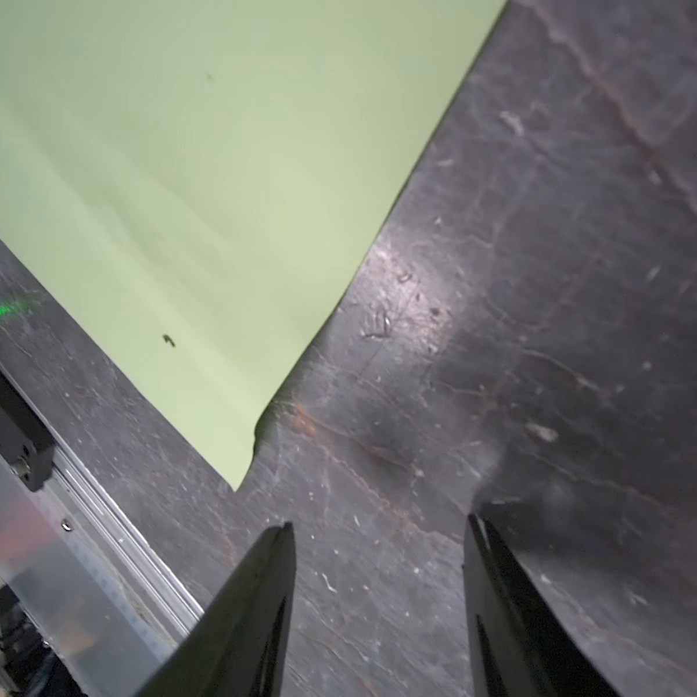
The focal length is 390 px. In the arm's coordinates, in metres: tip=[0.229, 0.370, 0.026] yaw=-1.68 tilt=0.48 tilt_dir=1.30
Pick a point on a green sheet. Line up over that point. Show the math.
Green sheet: at (197, 143)
Going straight down, the gripper lands at: (403, 508)
Gap right in the picture: about -0.058 m
Gap up in the picture: about 0.087 m
Picture right, in the arm's axes = (cos(yaw), sin(yaw)) = (cos(-1.68), sin(-1.68)) = (-0.109, -0.994)
Picture up, in the arm's axes = (-sin(yaw), cos(yaw)) = (0.994, -0.109)
Move = gap right * picture right + gap up * picture up = -0.058 * (-0.109, -0.994) + 0.087 * (0.994, -0.109) = (0.093, 0.048) m
Goal = tip + move = (0.229, 0.370) + (0.093, 0.048) = (0.322, 0.418) m
Distance to move = sqrt(0.093^2 + 0.048^2) = 0.105 m
Lined up to begin with (within 0.02 m)? 0.105 >= 0.02, so no
